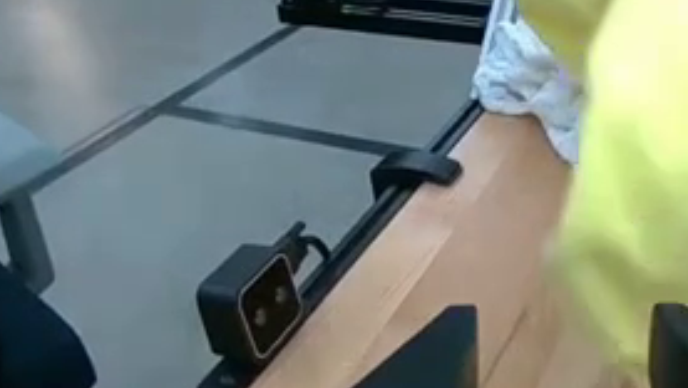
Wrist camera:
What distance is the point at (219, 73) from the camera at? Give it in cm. The camera is 286.8 centimeters from the point at (219, 73).
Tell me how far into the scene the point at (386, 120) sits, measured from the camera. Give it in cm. I'd say 245.0 centimeters.
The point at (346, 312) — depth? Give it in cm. 46.2 centimeters or so.
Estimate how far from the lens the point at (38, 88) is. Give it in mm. About 2894 millimeters.
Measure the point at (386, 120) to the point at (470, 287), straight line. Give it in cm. Roughly 200.5 centimeters.
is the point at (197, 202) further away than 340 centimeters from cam Nope
